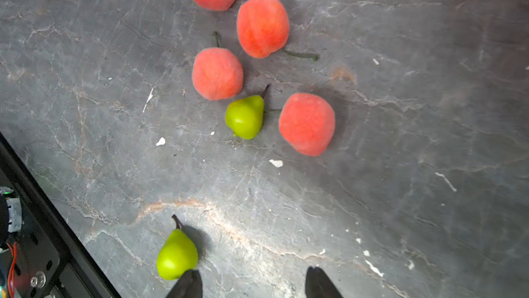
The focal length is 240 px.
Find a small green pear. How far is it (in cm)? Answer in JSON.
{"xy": [176, 259], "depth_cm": 19.1}
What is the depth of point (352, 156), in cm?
18.3
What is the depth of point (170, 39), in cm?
24.8
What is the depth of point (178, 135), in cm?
23.3
